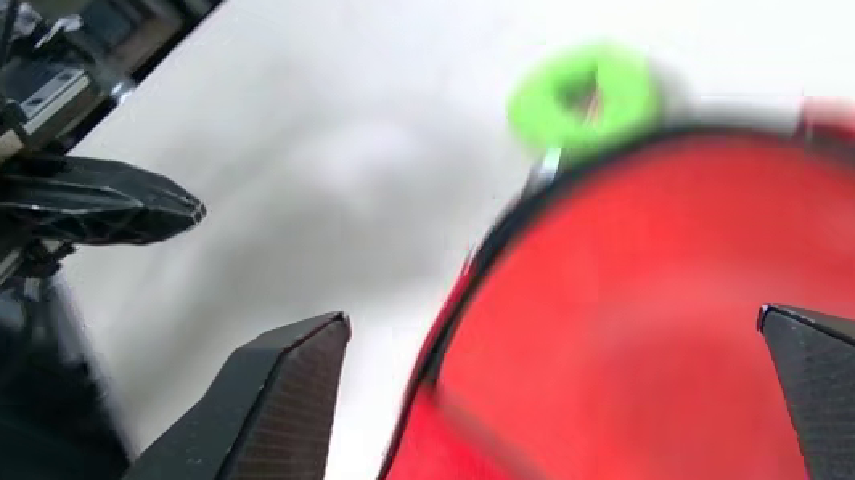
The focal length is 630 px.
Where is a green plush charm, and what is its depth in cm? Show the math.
Pixel: (593, 98)
Edge pixels: (517, 134), (651, 70)
Span in pixels = sqrt((651 - 517)^2 + (134 - 70)^2) = 148 px
Physical span: about 6.6 cm
Depth = focal length * physical span / span in pixels = 630 * 6.6 / 148 = 28.1 cm
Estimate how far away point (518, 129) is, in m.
0.299
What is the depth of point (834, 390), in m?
0.083
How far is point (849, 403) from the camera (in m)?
0.079
